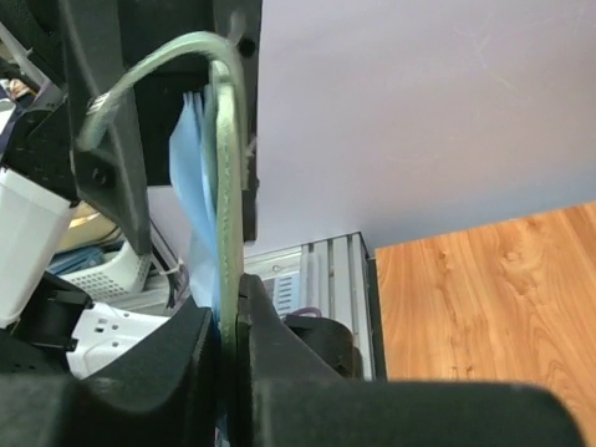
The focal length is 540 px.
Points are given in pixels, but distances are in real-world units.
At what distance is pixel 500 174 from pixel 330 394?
743mm

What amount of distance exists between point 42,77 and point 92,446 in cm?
67.1

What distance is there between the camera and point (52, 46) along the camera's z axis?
0.286m

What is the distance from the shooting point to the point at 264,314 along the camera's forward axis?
110 mm

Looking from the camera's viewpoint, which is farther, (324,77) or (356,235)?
(356,235)

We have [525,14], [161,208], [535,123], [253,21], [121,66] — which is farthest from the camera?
[161,208]

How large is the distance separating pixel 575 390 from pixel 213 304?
0.516 m

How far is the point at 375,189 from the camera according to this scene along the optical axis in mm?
750

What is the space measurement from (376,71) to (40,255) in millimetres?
433

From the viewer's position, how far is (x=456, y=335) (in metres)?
0.615

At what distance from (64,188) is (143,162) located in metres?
0.187

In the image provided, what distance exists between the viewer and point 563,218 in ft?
2.282

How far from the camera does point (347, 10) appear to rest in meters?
0.597

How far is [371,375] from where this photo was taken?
0.615 metres

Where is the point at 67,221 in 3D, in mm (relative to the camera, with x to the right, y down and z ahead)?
(-168, -2, 376)

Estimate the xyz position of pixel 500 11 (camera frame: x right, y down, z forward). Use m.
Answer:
(0.220, -0.231, 0.597)

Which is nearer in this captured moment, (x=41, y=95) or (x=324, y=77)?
(x=41, y=95)

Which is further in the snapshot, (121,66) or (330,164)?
(330,164)

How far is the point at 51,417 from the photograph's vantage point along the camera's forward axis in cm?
3.3

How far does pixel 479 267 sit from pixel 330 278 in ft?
0.637

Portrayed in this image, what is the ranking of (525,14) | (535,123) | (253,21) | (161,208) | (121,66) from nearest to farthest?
(121,66)
(253,21)
(525,14)
(535,123)
(161,208)

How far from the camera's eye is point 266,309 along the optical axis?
4.47 inches

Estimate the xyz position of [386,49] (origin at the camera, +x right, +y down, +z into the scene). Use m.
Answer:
(0.101, -0.202, 0.626)
